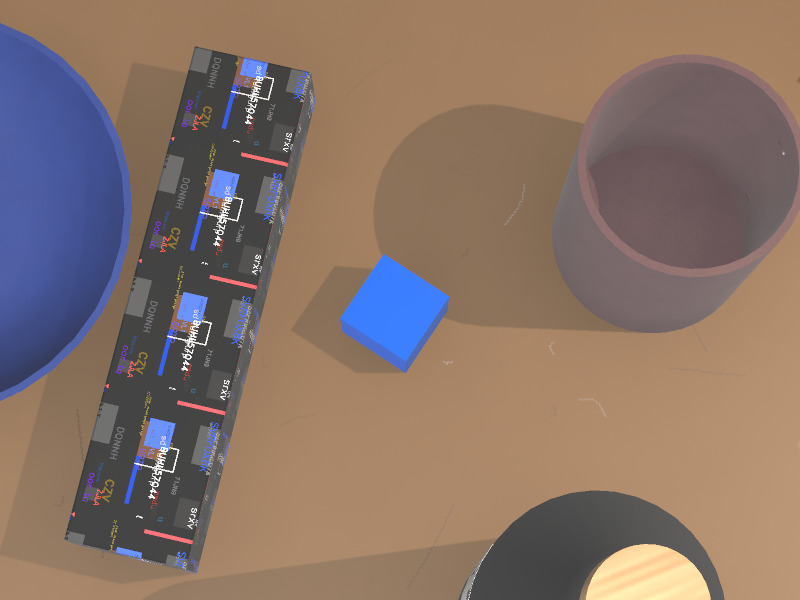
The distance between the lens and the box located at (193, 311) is 28.7 inches.
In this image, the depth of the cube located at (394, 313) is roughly 29.1 inches.
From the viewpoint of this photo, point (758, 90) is 26.5 inches away.
